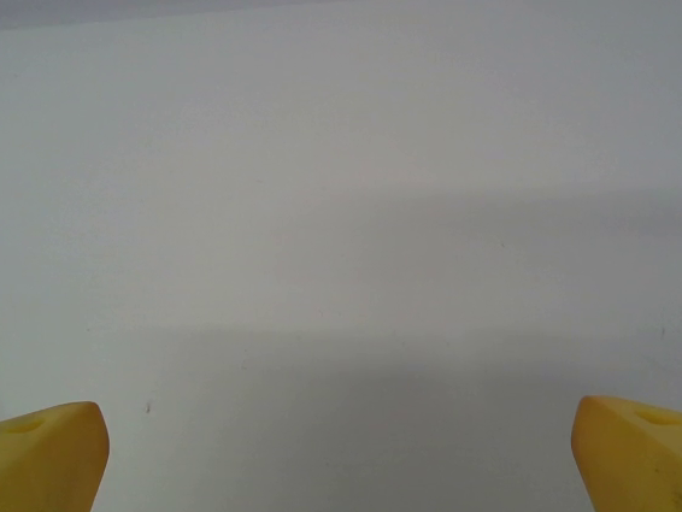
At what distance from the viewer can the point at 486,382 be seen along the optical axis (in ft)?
0.53

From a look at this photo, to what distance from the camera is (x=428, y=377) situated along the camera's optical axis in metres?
0.17

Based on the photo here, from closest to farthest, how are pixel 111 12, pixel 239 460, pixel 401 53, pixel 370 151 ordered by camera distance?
1. pixel 239 460
2. pixel 370 151
3. pixel 401 53
4. pixel 111 12

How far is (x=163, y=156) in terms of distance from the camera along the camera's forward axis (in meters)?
0.26

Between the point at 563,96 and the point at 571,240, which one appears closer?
the point at 571,240

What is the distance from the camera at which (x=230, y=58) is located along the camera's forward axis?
1.038ft

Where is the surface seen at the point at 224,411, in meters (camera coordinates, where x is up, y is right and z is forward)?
(-0.054, -0.041, 0.164)

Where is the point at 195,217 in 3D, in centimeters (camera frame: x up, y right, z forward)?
(1.9, -7.1, 22.7)

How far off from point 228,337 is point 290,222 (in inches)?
2.44

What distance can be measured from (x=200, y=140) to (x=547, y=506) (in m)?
0.23

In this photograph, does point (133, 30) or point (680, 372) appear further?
point (133, 30)

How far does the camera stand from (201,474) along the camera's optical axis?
0.498 feet

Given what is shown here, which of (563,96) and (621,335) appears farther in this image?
(563,96)

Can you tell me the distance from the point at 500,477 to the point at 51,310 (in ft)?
0.62

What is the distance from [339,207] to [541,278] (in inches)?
3.63

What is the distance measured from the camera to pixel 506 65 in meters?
0.28

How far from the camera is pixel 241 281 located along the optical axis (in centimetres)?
20.0

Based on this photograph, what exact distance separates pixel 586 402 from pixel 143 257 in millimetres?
187

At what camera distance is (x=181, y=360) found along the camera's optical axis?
17.9 centimetres

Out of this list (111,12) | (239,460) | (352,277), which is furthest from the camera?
(111,12)

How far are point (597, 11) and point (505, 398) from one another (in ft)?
0.95

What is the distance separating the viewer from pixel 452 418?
15.6 centimetres

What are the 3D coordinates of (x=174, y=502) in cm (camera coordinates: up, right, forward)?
(-7.7, -5.2, 14.7)
